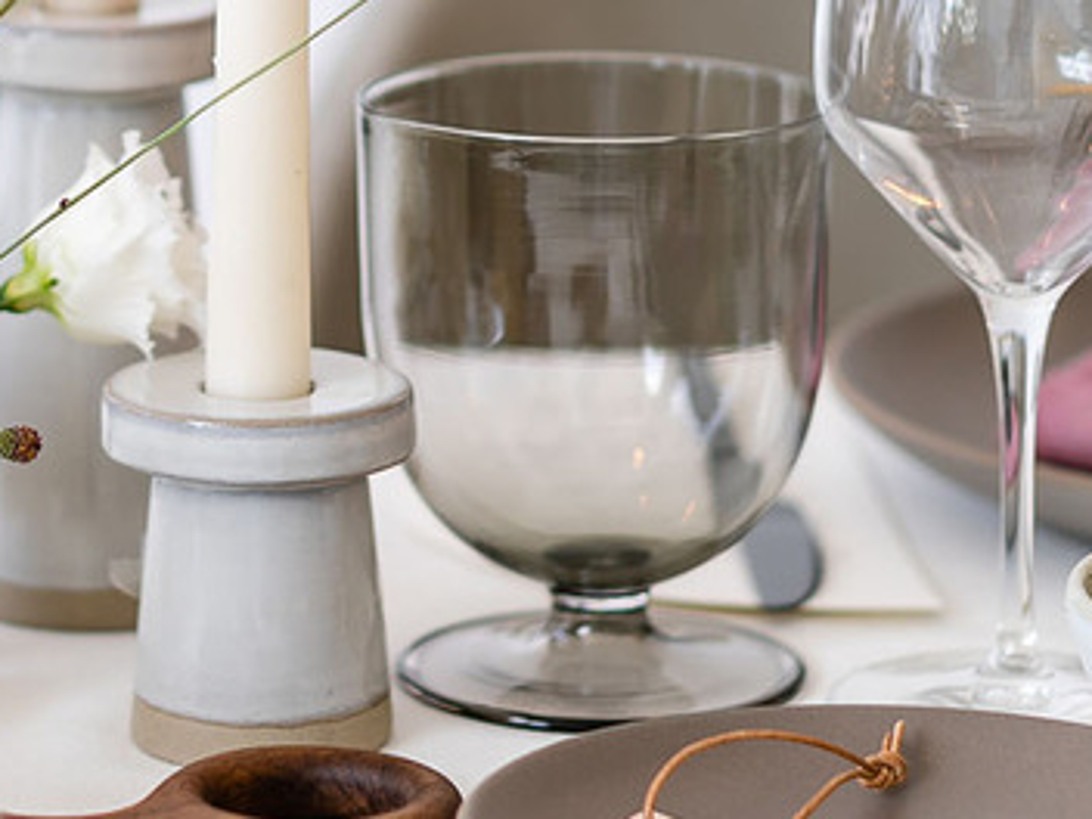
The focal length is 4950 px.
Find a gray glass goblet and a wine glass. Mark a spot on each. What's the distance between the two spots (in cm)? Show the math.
Gray glass goblet: pixel (600, 358), depth ≈ 105.1 cm
Wine glass: pixel (1019, 35), depth ≈ 100.4 cm
Offset across the image ≈ 10.6 cm
Depth offset = 105.1 - 100.4 = 4.7 cm
Distance = √(offset across the image² + depth offset²) = √(10.6² + 4.7²) = 11.6 cm
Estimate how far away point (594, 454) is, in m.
1.05
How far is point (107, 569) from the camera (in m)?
1.14
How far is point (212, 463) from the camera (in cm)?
100.5
